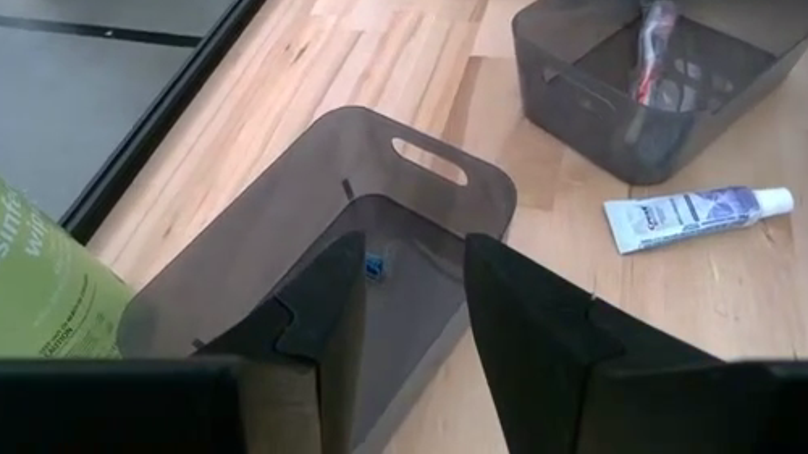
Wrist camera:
To approach the white tube from its side facing toward the gripper, should you come in from the right or left, in the camera's view? Answer: Left
What sign is the white tube's horizontal offset from centre if rightward counts as positive, positive or negative? Answer: Positive
